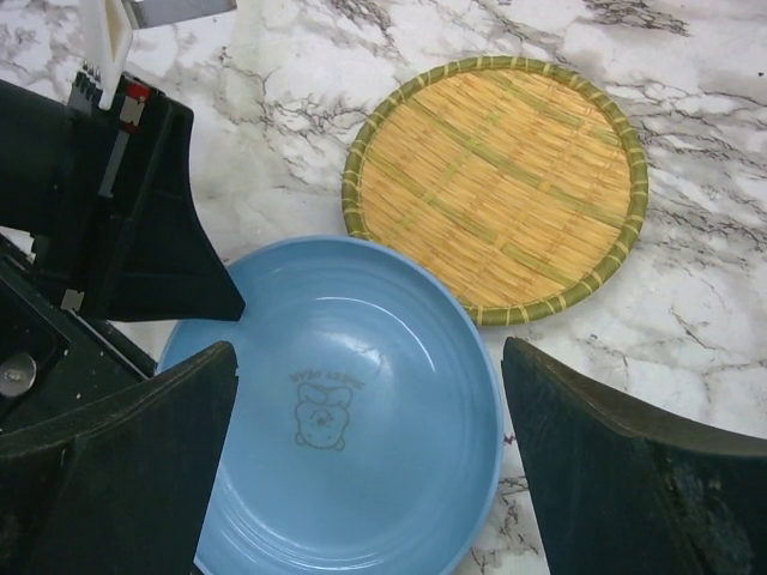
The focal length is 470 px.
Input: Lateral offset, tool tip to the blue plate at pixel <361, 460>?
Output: Estimate: 8 millimeters left.
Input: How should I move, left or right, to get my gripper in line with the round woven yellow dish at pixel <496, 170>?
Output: Should be right.
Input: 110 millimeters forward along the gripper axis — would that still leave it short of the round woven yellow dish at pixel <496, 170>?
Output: yes
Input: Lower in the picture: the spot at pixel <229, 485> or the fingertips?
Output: In the picture, the spot at pixel <229, 485> appears lower than the fingertips.
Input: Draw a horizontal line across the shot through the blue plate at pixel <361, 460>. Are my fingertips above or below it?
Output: The fingertips appear above the blue plate at pixel <361, 460> in the shot.
